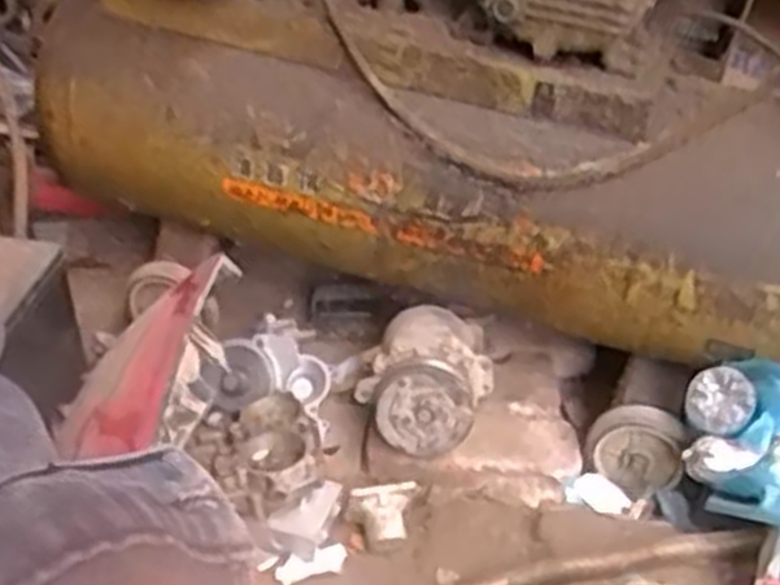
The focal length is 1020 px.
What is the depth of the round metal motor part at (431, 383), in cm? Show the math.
Endpoints: (460, 317), (391, 449)
True span: about 16.2 cm
Span in pixels = sqrt((460 - 391)^2 + (449 - 317)^2) = 149 px
Depth = focal length * true span / span in pixels = 1020 * 16.2 / 149 = 110.9 cm
